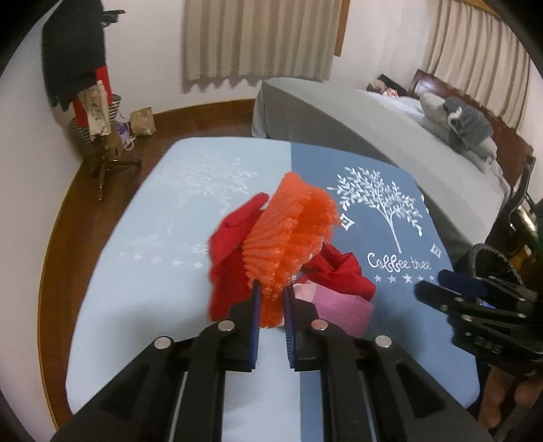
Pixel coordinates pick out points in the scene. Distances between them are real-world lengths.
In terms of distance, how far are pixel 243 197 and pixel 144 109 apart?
185.9 cm

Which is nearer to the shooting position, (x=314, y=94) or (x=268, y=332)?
(x=268, y=332)

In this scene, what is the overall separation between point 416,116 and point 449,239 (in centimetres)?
155.6

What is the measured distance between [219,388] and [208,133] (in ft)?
6.181

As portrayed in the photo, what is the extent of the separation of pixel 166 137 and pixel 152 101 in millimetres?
430

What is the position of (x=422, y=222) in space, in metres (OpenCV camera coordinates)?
(0.299, -0.018, 0.331)

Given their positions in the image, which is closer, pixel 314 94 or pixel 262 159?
pixel 262 159

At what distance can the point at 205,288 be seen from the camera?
221 mm

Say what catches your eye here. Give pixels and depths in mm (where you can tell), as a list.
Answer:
- orange foam net (288, 238)
- coat rack (85, 85)
- grey bed (373, 116): 946 mm
- blue table cloth (143, 272): 220 mm

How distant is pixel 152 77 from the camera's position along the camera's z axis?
1234mm

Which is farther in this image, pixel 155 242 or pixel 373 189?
pixel 373 189

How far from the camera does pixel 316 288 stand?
0.205 meters

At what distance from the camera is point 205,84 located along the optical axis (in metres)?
1.521

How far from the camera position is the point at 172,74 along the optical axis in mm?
1312

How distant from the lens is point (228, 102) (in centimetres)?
174.3

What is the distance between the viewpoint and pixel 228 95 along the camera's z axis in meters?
1.713

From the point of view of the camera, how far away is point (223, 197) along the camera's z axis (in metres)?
0.316

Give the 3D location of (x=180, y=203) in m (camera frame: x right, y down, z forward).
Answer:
(-0.141, -0.044, 0.301)
